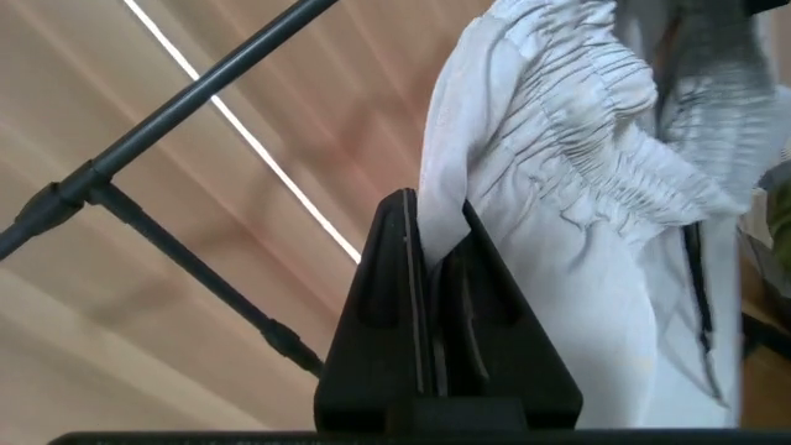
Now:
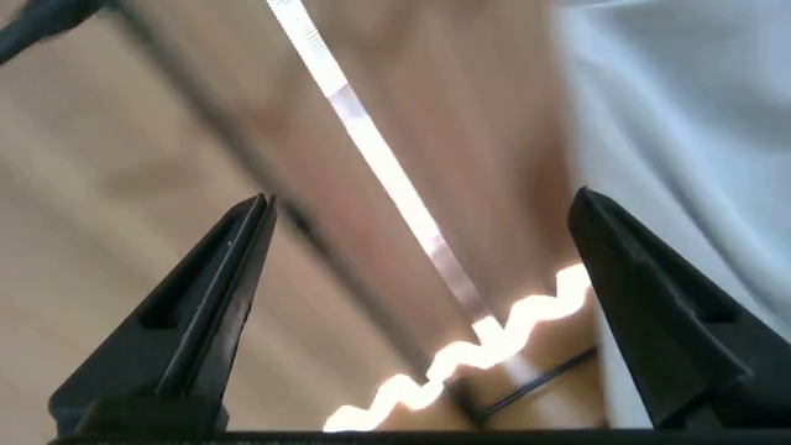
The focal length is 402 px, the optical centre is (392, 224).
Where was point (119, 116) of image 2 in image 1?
[107, 250]
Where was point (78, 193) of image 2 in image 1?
[70, 325]
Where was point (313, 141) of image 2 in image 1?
[291, 243]
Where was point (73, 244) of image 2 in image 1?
[66, 373]
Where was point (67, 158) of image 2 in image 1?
[58, 295]
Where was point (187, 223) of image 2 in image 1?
[178, 335]
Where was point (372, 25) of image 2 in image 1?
[334, 136]
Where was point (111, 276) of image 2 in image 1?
[106, 397]
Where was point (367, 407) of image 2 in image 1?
out of view
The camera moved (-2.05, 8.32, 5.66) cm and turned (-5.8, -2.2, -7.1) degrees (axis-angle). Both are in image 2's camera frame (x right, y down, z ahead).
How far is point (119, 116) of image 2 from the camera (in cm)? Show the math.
Same point in image 1: (107, 250)
Lens distortion: small
With the camera's turn undone = (107, 250) rotated by (5.8, 2.2, 7.1) degrees = (130, 176)
Disparity in y = 176 - 116 = 60 px
Pixels from centre = 176 - 224 = -48 px
Depth = (focal length · move down - pixels from centre · move ahead) / disparity = (402 · 8.32 - (-48) · 5.66) / 60 = (3344.64 - (-271.68)) / 60 = 3616.32 / 60 = 60.3 cm
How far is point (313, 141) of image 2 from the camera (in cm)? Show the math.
Same point in image 1: (291, 243)
Lens distortion: small
With the camera's turn undone = (291, 243) rotated by (5.8, 2.2, 7.1) degrees = (308, 191)
Disparity in y = 191 - 141 = 50 px
Pixels from centre = 191 - 224 = -33 px
Depth = (focal length · move down - pixels from centre · move ahead) / disparity = (402 · 8.32 - (-33) · 5.66) / 50 = (3344.64 - (-186.78)) / 50 = 3531.42 / 50 = 70.6 cm
